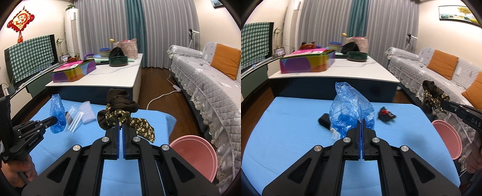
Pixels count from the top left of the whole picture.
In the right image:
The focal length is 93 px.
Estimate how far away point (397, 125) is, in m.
0.28
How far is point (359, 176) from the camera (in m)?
0.14
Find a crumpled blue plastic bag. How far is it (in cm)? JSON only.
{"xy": [351, 105], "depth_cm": 12.3}
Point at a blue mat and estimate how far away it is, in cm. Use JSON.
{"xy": [286, 135], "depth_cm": 18.0}
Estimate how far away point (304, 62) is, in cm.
29.1
